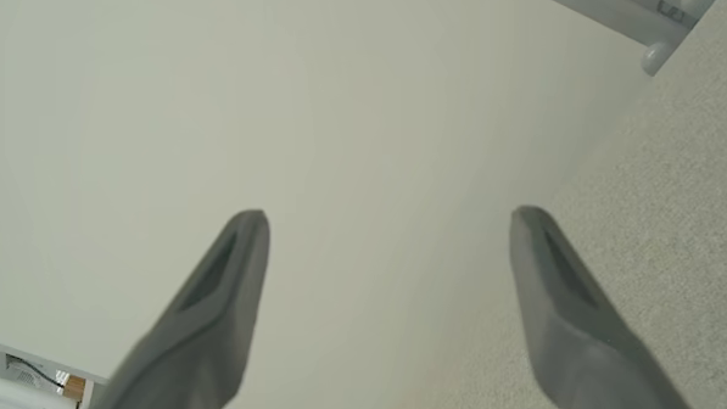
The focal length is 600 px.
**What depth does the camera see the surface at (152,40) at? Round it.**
71 cm

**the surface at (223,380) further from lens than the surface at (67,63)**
No

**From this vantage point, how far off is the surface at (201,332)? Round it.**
8 cm

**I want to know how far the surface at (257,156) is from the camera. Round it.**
79 cm

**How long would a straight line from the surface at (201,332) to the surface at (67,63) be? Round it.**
77 cm

